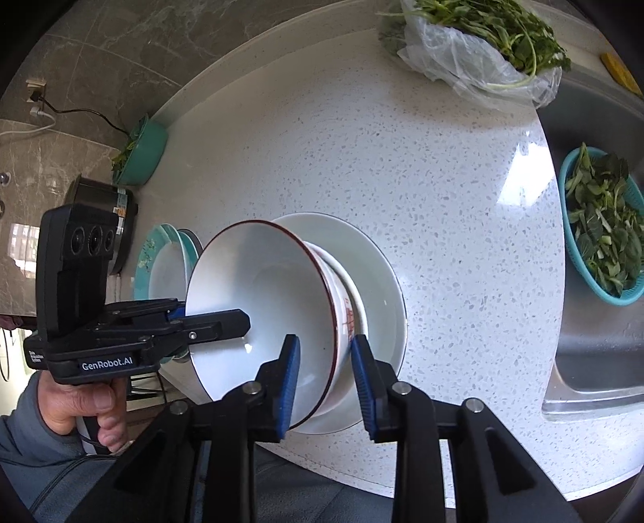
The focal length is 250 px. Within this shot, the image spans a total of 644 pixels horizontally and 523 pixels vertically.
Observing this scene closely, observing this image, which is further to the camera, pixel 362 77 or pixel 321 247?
pixel 362 77

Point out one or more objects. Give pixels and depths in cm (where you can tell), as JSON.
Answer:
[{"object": "steel sink", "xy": [595, 321]}, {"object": "teal bowl", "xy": [140, 153], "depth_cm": 39.1}, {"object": "cooker", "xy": [99, 193]}]

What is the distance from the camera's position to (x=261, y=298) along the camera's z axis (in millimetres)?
159

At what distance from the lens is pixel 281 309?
155 mm

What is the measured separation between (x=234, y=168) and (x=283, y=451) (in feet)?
1.18

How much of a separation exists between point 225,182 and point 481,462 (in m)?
0.36

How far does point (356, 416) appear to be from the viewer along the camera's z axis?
15.3 centimetres

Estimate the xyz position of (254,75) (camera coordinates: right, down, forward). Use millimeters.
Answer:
(-123, -365, 320)

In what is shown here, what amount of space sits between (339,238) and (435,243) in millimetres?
84

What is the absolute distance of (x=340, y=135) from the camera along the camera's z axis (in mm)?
226

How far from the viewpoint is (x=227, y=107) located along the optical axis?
0.34m

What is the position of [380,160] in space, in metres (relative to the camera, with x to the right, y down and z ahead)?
(0.053, -0.108, 0.205)

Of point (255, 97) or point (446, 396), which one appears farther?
point (255, 97)

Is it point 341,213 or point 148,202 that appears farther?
point 148,202

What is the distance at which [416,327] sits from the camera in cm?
18.0

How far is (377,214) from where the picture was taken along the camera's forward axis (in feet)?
0.66

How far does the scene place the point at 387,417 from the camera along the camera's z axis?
6.4cm

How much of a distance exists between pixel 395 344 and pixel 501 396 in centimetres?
11.7
